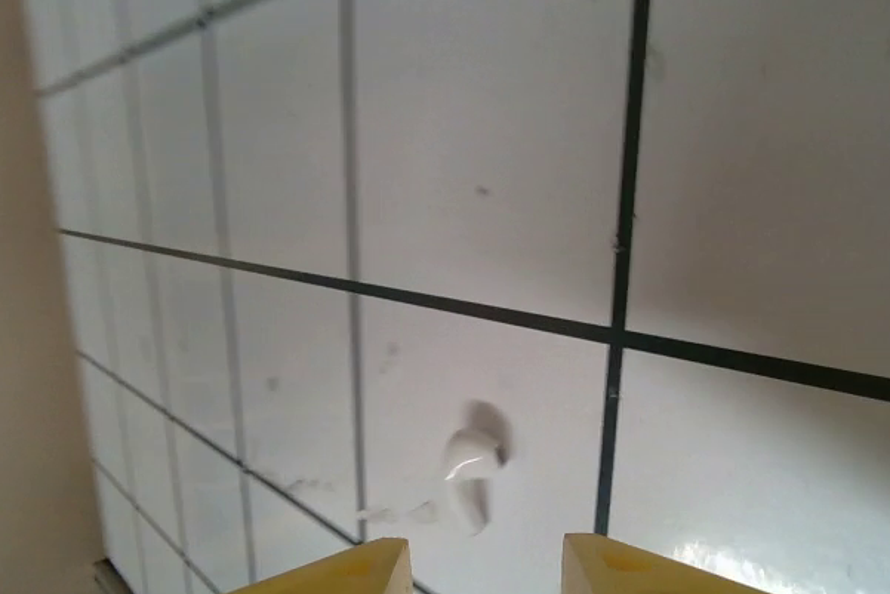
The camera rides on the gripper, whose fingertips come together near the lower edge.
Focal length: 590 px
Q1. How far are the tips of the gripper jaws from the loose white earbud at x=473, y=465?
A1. 0.076 m

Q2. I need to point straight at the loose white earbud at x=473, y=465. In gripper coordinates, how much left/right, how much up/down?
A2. left 0.002 m / down 0.033 m

